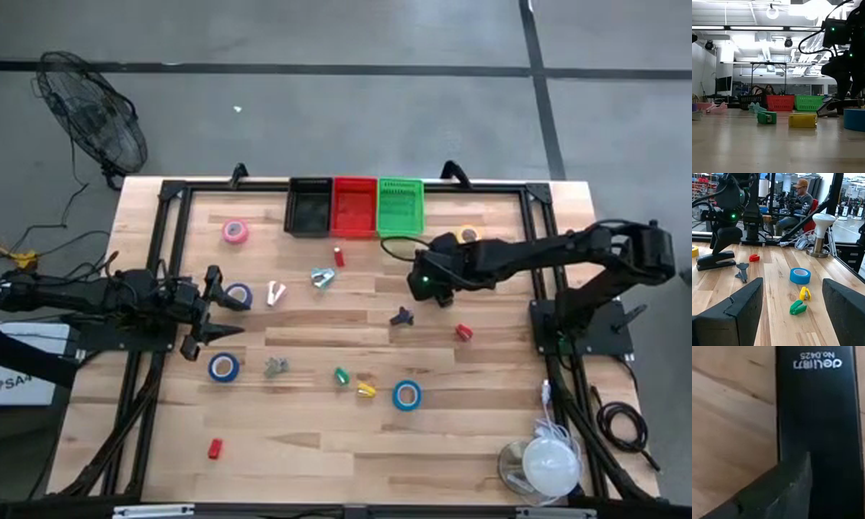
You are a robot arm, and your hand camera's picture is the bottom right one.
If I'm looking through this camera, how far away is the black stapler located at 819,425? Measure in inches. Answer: 4.6
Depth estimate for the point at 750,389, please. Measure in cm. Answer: 15.7
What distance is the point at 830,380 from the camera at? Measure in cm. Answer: 11.8
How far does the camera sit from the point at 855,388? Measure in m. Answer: 0.117
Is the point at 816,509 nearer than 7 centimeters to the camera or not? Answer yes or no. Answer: no
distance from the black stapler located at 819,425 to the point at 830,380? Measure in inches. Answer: 0.6
